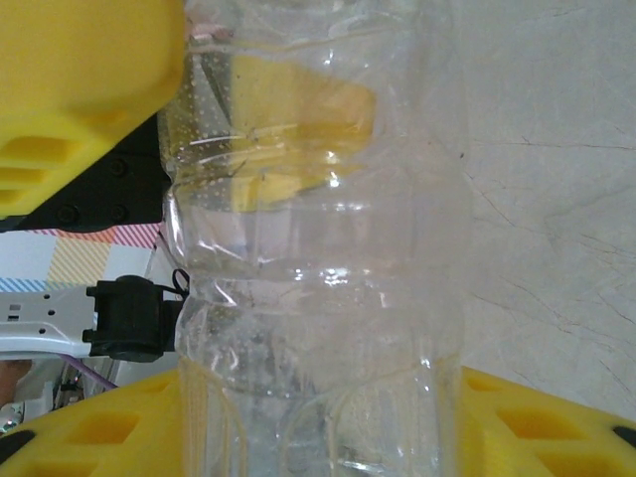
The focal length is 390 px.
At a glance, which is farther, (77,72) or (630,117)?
(630,117)

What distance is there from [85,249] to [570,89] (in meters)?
0.730

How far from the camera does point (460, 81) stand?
0.903ft

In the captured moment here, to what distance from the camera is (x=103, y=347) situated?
39.8 centimetres

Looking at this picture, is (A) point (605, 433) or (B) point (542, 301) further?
(B) point (542, 301)

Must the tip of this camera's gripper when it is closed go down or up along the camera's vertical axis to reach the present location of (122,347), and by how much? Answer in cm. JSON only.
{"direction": "down", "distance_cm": 7.7}

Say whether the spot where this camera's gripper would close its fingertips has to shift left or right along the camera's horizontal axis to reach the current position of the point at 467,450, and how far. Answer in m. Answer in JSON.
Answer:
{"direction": "right", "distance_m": 0.028}

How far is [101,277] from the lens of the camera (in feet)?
2.377

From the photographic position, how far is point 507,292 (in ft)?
0.765

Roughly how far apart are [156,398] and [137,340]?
1.239ft

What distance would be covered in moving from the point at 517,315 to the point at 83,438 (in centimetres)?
22.5

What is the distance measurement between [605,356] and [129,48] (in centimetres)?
23.5

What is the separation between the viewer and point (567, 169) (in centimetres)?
21.8

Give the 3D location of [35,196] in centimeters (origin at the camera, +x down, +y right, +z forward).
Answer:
(-0.9, -5.7, 8.0)

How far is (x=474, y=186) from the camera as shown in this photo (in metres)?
0.260

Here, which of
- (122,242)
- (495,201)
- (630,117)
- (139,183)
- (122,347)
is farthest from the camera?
(122,242)

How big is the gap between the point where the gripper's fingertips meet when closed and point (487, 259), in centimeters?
18.8

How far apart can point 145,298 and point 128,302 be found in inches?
0.71

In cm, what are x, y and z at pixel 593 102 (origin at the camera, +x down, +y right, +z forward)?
(-7.6, 15.5, 21.3)

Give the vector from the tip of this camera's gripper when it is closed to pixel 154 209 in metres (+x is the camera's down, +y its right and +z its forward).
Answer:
(-0.046, -0.058, 0.047)

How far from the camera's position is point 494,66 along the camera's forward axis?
26.2cm

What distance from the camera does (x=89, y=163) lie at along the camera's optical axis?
72mm

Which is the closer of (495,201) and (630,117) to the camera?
(630,117)

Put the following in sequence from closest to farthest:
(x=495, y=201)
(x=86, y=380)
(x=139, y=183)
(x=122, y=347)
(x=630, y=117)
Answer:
1. (x=139, y=183)
2. (x=630, y=117)
3. (x=495, y=201)
4. (x=122, y=347)
5. (x=86, y=380)

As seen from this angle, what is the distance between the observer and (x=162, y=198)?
0.140 metres

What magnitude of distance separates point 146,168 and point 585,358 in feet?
0.736

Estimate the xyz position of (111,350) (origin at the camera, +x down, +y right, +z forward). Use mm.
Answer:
(114, -209, 401)
